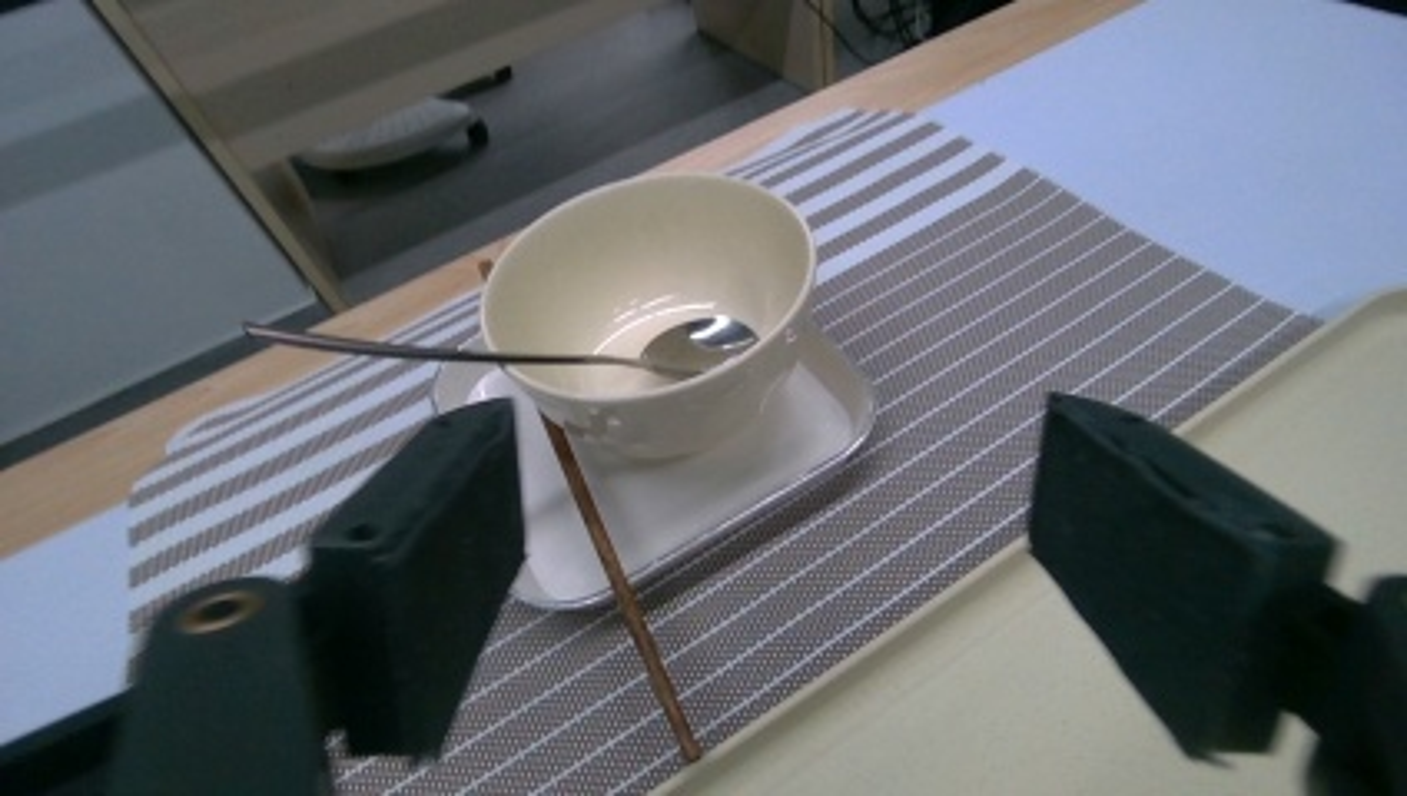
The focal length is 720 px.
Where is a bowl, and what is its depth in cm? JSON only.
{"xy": [665, 250], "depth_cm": 30.5}
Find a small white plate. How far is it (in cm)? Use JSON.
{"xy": [675, 502], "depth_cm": 27.0}
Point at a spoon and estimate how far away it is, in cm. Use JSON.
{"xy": [705, 339], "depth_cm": 29.8}
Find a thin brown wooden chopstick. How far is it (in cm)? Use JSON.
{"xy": [662, 684], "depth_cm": 21.0}
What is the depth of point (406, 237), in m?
1.54
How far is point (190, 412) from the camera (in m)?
0.39
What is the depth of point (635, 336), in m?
0.31
